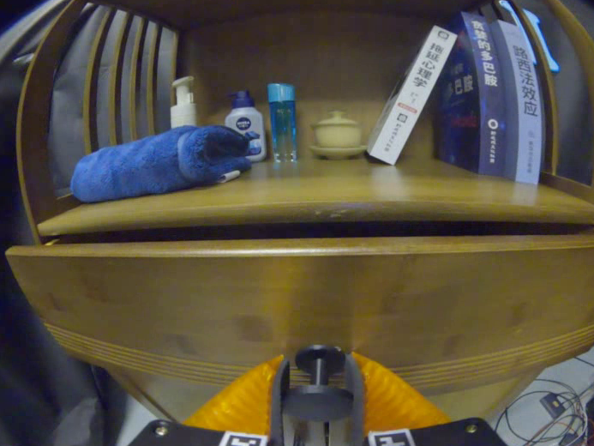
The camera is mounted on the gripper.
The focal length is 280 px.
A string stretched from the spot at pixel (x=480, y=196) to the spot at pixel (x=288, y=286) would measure 14.8 cm.
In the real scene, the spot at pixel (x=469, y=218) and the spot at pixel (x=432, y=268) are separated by 5.8 cm, point to point.
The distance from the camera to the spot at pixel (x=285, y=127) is 40.1 cm.
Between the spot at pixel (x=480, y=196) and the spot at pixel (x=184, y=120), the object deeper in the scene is the spot at pixel (x=184, y=120).
